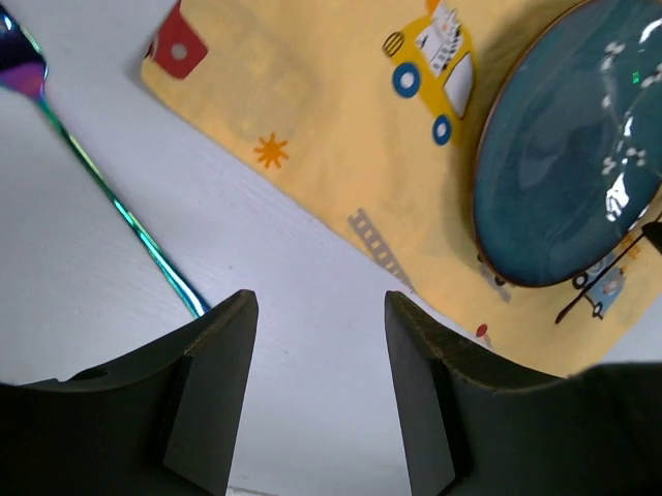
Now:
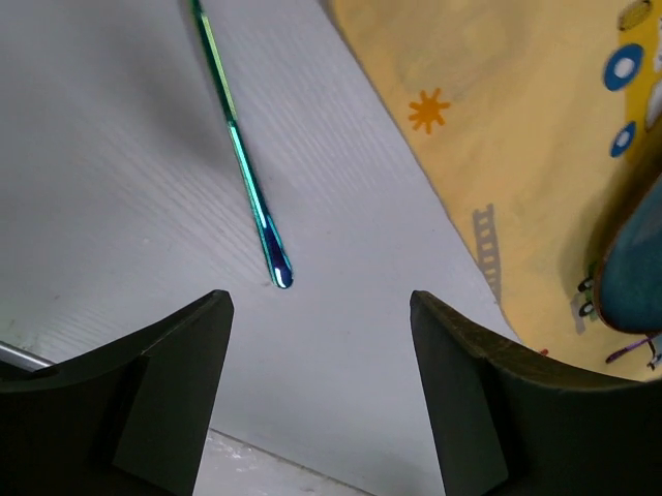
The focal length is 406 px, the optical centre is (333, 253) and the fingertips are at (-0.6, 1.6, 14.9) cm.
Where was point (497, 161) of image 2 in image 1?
[346, 174]
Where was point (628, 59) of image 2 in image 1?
[408, 73]
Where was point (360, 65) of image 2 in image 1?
[202, 133]
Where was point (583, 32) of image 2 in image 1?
[363, 64]
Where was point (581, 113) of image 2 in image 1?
[394, 120]
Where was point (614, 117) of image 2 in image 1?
[422, 116]
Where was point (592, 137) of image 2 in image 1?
[413, 135]
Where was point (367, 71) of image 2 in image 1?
[210, 135]
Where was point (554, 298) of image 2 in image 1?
[463, 274]
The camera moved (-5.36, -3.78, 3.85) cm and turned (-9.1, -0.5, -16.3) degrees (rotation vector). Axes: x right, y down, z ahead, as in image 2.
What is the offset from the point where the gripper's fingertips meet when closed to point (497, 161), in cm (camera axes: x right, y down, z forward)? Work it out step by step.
Same point in image 1: (346, 174)
Lens distortion: small
Without the rotation = (346, 174) rotated by (9.1, 0.5, 16.3) degrees = (382, 113)
Shift in x = 382 - 497 = -115 px
Pixels from centre = 382 - 333 = 49 px
Depth = (focal length × move right - pixels from centre × move ahead) / shift = (406 × (-5.36) - 49 × 3.85) / (-115) = (-2176.16 - 188.65) / (-115) = -2364.81 / (-115) = 20.6 cm
Right of the camera = (x - centre x) × depth / focal length = (497 - 333) × 20.6 / 406 = 8.3 cm
Down from the camera = (y - centre y) × depth / focal length = (161 - 253) × 20.6 / 406 = -4.7 cm
Offset = (right, down, depth) - fingertips = (8.3, -4.7, 20.6) - (-0.6, 1.6, 14.9) = (8.9, -6.3, 5.7) cm
If I closed now, would that point be between the fingertips? no
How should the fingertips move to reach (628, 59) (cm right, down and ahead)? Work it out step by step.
Same point in image 1: (408, 73)
Lens distortion: small
Without the rotation = (408, 73) rotated by (9.1, 0.5, 16.3) degrees = (479, 22)
Shift in x = 479 - 628 = -149 px
Pixels from centre = 479 - 333 = 146 px
Depth = (focal length × move right - pixels from centre × move ahead) / shift = (406 × (-5.36) - 146 × 3.85) / (-149) = (-2176.16 - 562.1) / (-149) = -2738.26 / (-149) = 18.4 cm
Right of the camera ≈ 13.5 cm
Down from the camera ≈ -8.9 cm
Offset = (right, down, depth) - fingertips = (13.5, -8.9, 18.4) - (-0.6, 1.6, 14.9) = (14.1, -10.5, 3.5) cm
If I closed now, would that point be between the fingertips? no
